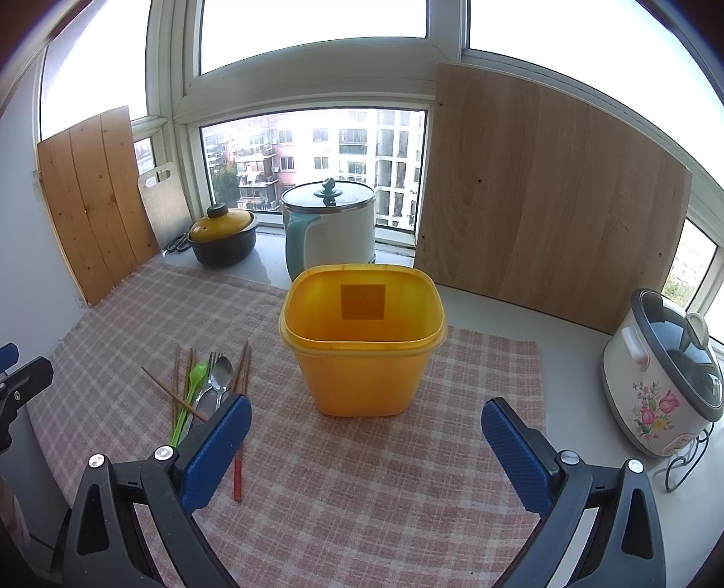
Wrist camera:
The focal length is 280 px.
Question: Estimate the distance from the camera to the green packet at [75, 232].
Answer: I can't answer that: there isn't a green packet in the photo.

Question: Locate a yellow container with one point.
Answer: [362, 358]

